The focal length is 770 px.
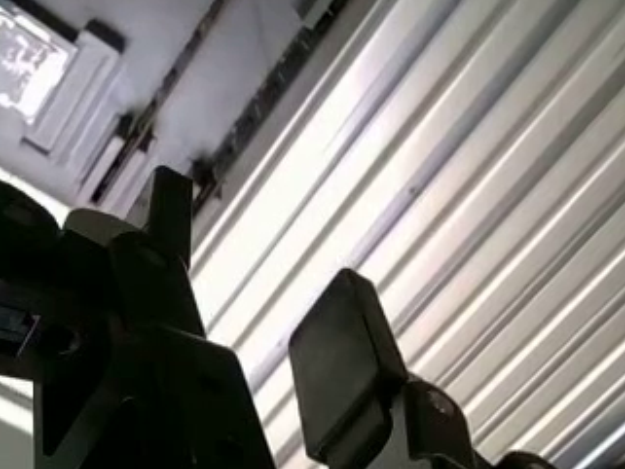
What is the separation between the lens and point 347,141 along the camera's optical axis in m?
0.34

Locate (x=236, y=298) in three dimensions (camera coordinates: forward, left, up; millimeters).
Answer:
(365, 37, -31)

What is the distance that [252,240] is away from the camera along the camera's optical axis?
0.35m

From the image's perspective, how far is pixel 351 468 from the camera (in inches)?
4.73

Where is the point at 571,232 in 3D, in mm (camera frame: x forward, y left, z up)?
(367, -117, 0)

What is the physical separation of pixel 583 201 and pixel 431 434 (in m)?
0.27

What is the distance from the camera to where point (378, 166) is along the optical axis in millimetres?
345

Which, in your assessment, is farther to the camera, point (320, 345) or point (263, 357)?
point (263, 357)

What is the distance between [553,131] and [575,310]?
0.305 feet

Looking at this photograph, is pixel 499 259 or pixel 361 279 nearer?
pixel 361 279

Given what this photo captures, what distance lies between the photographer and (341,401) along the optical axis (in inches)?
5.15

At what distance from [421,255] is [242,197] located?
8.8cm

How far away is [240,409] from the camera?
8.5 centimetres

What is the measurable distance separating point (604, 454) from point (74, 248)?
15.33 inches

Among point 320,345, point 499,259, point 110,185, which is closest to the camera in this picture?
point 320,345

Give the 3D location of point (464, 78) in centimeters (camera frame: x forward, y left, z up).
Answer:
(33.2, -6.2, 6.4)

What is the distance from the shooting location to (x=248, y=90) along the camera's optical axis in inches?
12.44

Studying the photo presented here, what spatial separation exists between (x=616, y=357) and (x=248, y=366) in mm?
184

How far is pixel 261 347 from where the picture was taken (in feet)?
1.24

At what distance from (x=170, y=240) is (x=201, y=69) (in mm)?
199

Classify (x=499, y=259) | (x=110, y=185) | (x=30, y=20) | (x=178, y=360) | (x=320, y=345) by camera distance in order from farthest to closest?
(x=499, y=259)
(x=110, y=185)
(x=30, y=20)
(x=320, y=345)
(x=178, y=360)

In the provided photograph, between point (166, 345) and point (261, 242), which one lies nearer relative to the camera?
point (166, 345)

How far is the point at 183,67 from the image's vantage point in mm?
309
